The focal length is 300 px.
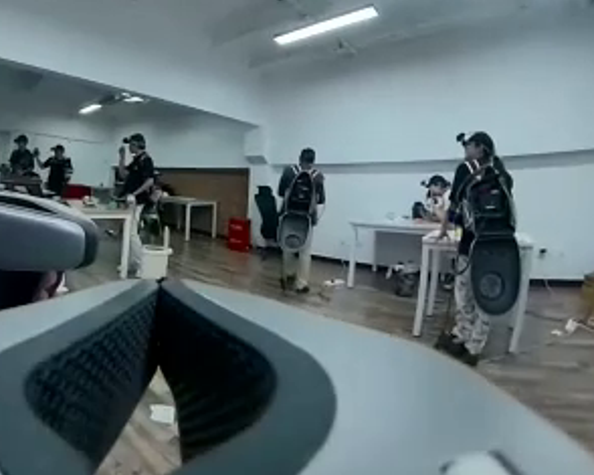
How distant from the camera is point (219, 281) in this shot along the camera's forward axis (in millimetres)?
3589

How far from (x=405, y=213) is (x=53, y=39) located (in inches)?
192.96

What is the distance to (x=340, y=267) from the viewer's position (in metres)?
4.87

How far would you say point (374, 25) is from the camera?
3847 mm

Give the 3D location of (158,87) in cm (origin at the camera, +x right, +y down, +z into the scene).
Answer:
(-162.3, -181.9, 321.1)

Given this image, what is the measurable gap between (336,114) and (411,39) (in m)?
1.54

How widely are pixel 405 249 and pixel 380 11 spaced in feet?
10.45

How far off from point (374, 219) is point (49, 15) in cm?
494.5

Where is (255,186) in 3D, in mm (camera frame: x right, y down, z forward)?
(-710, -884, 5572)

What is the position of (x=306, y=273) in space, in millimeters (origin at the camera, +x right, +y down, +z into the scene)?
(104, 402, 3696)

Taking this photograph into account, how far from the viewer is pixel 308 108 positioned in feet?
16.05

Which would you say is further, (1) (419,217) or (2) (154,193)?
(1) (419,217)

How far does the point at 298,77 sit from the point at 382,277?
3.31 metres

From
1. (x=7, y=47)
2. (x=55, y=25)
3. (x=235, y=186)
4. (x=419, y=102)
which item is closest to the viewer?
(x=7, y=47)

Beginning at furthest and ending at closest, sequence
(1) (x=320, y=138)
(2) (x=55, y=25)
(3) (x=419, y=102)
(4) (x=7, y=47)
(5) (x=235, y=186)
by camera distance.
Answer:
1. (5) (x=235, y=186)
2. (1) (x=320, y=138)
3. (3) (x=419, y=102)
4. (2) (x=55, y=25)
5. (4) (x=7, y=47)

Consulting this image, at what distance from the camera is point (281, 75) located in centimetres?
499.1

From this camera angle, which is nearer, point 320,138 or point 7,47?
point 7,47

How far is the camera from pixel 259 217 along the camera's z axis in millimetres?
5505

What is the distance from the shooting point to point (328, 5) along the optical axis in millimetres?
3399

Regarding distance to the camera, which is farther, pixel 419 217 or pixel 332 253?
pixel 332 253

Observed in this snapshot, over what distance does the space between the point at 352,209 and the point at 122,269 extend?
3354 mm

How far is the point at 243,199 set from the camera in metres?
5.79

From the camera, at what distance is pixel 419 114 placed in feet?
13.71
